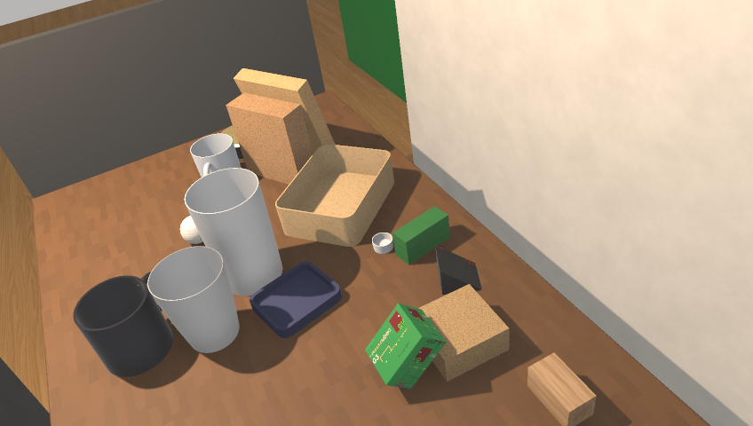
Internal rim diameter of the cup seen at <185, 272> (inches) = 3.5 inches
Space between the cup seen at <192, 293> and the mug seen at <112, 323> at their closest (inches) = 0.4 inches
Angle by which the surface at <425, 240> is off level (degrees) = 90 deg
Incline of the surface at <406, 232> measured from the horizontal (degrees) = 0 deg
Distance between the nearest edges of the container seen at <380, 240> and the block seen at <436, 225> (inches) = 0.5 inches
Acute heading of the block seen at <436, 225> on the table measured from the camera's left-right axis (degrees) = 38 deg
